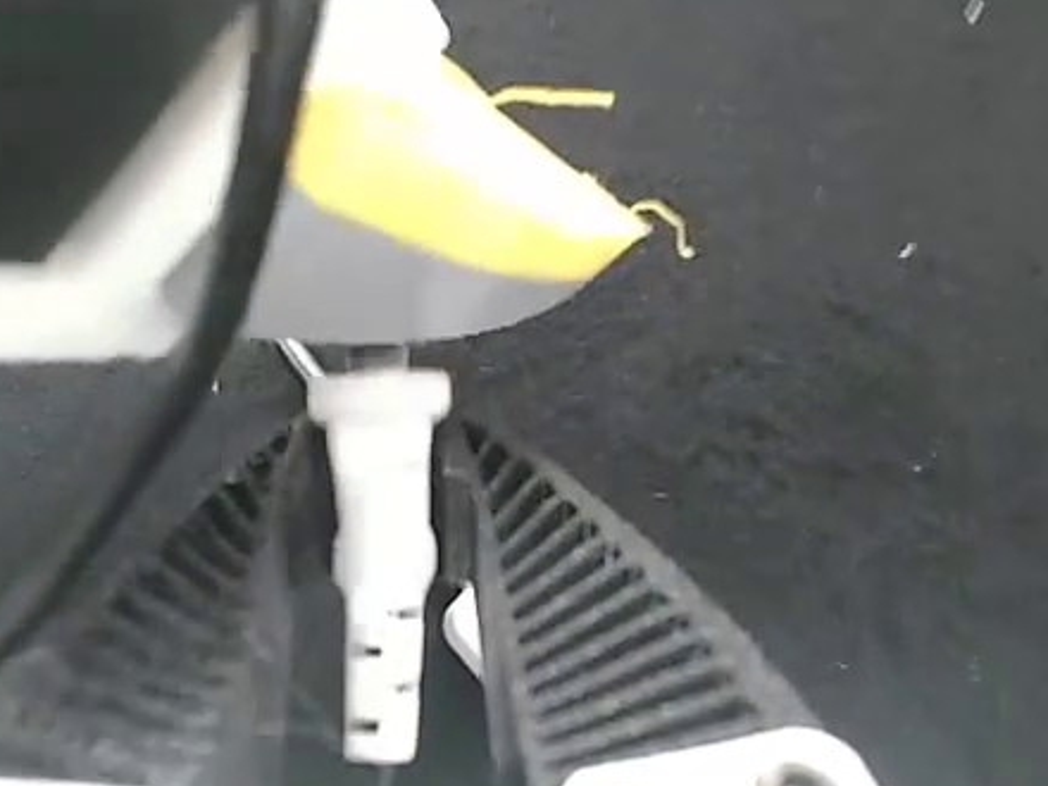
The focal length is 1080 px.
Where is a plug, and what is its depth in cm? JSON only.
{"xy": [377, 582], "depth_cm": 11.7}
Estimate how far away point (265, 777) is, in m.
0.094
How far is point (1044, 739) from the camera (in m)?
0.192
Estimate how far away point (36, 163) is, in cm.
7.1
